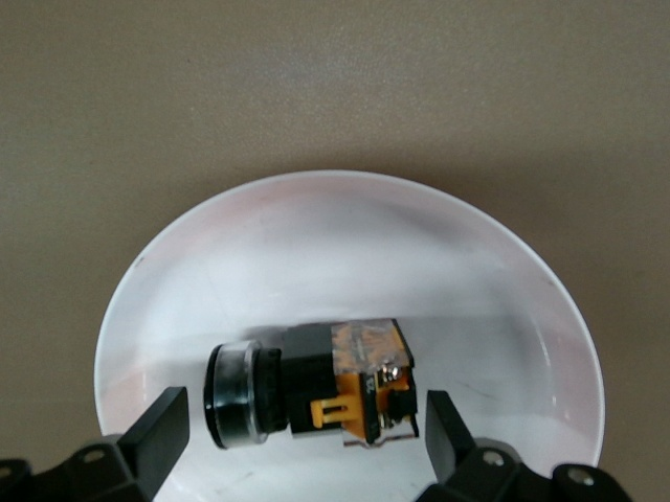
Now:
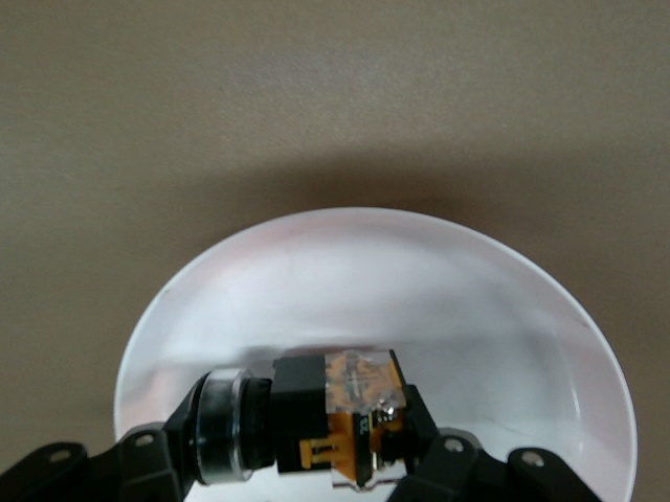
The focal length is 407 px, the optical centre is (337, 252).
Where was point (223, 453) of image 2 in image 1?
moved
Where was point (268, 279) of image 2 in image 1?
[253, 257]
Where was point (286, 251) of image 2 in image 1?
[271, 227]
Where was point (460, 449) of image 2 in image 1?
on the gripper
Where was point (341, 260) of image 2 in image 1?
[329, 236]
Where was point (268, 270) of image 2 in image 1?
[253, 247]
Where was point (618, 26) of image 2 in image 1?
out of view
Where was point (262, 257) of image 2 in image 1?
[246, 233]
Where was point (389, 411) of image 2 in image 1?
moved
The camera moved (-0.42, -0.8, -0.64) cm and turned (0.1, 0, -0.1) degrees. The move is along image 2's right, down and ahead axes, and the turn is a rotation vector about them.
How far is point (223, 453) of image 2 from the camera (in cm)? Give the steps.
In image 1: it moved, so can't triangulate
Estimated depth ~ 11.7 cm
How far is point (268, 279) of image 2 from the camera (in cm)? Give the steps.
In image 1: (253, 257)
Lens distortion: small
With the camera's turn undone = (253, 257) rotated by (-0.1, 0, 0.1) degrees = (253, 258)
Shift in y = 258 - 279 = -21 px
Pixels from centre = 258 - 252 = 6 px
Depth = (focal length * move down - pixels from centre * move ahead) / shift = (407 * (-0.8) - 6 * (-0.64)) / (-21) = (-325.6 - (-3.84)) / (-21) = -321.76 / (-21) = 15.3 cm
